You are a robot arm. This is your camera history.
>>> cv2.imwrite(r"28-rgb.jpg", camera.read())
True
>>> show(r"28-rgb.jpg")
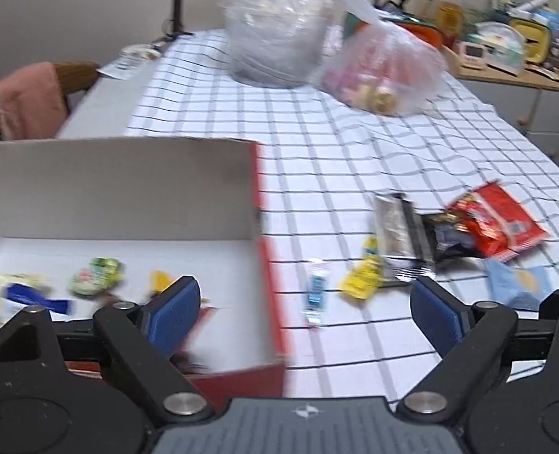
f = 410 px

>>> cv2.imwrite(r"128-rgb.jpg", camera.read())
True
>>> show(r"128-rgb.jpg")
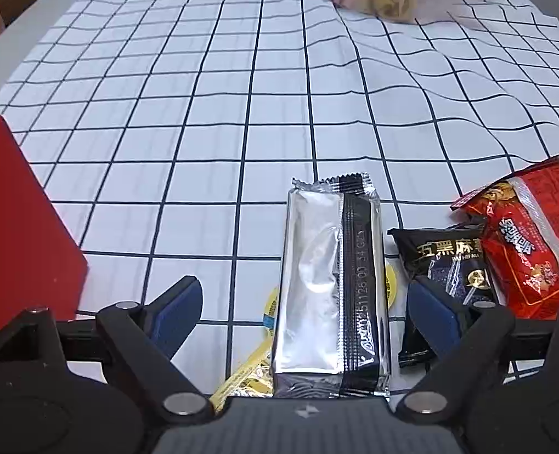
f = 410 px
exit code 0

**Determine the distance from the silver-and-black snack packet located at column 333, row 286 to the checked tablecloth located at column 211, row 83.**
225 mm.

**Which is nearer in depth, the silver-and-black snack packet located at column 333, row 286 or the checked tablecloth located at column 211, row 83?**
The silver-and-black snack packet.

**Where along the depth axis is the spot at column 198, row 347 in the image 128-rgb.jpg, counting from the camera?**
190 mm.

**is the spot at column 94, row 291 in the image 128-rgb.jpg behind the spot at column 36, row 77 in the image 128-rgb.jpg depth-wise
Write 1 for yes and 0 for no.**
0

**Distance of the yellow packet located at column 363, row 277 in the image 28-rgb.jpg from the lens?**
352 mm.

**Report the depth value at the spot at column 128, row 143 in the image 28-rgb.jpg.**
326 mm.

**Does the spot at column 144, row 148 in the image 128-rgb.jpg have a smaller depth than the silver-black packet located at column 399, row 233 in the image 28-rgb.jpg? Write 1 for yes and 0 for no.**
1

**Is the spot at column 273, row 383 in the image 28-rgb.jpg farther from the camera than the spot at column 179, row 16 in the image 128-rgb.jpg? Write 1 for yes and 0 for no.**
0

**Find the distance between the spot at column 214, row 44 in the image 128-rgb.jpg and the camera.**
368 mm.

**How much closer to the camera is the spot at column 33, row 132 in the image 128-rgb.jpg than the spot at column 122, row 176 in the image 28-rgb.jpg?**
50 mm.

